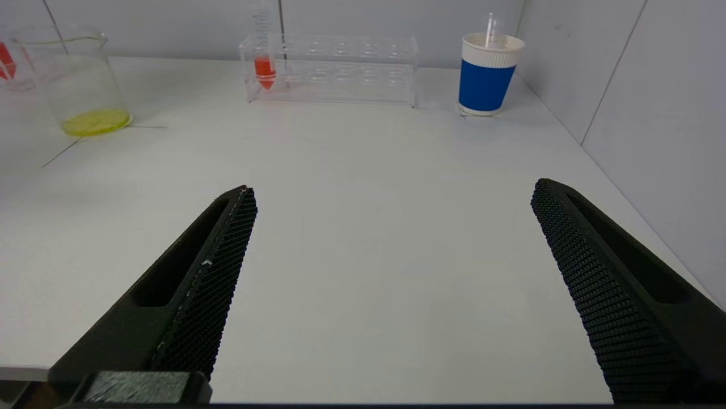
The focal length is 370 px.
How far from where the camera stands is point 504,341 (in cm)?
23.7

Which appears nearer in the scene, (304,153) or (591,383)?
(591,383)

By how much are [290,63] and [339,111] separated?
210 mm

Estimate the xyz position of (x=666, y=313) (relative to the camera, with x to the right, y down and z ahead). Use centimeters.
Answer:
(5.8, 2.0, 7.1)

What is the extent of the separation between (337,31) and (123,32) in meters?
0.379

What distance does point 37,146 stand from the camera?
0.406 m

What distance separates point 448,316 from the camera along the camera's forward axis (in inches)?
9.88

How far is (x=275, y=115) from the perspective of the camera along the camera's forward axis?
486mm

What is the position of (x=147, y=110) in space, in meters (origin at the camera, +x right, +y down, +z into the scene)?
(-0.291, -0.131, 0.487)

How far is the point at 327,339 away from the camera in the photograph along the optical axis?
0.769 feet

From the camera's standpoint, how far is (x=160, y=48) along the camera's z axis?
662mm

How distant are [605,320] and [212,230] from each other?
99 millimetres

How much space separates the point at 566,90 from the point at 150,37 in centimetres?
68.6

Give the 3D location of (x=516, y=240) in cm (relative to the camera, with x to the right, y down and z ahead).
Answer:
(12.8, 2.7, 31.3)

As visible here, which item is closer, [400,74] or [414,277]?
[414,277]

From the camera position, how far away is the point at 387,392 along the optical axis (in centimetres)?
20.9

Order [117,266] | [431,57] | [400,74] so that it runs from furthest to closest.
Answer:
[431,57], [400,74], [117,266]

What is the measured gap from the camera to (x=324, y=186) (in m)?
0.365

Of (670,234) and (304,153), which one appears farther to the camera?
(304,153)

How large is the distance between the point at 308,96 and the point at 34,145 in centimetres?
32.6

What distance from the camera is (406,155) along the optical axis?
0.415 m

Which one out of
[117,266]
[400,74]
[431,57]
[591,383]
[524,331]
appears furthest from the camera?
[431,57]

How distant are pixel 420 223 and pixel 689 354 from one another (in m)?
0.263
